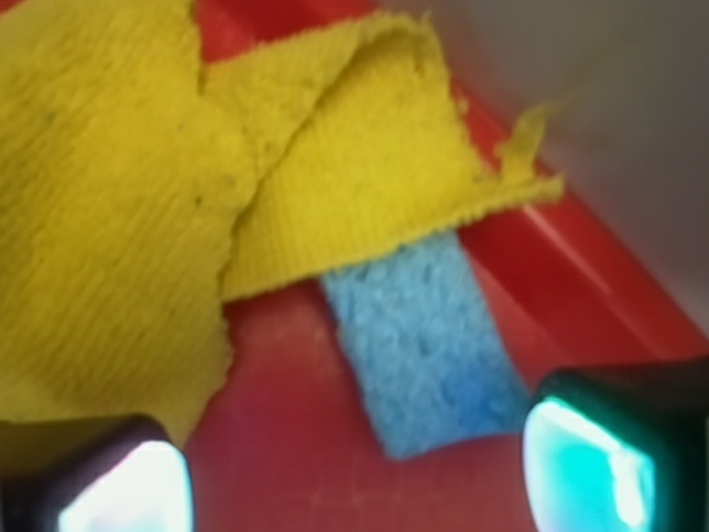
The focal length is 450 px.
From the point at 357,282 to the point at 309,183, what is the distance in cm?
2.2

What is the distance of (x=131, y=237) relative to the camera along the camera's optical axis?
7.7 centimetres

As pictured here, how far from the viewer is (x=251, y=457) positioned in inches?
3.65

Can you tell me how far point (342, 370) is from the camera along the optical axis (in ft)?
0.322

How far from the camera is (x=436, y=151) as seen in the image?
3.59 inches

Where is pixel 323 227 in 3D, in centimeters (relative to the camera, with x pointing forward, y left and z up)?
(8.8, 0.6, 0.7)

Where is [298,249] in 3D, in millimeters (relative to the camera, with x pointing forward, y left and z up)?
(87, 11, 3)

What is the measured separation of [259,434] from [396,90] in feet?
0.254

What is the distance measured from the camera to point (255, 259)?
8.7 cm

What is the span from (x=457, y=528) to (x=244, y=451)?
5.0cm

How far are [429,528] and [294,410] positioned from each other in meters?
0.040

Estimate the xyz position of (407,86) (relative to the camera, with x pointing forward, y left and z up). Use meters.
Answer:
(0.092, -0.011, 0.037)

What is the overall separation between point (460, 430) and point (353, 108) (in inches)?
2.67

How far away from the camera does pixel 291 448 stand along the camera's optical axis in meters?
0.094

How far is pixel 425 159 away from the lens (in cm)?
9.1

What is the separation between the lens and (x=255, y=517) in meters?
0.091

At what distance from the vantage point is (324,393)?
0.097 m
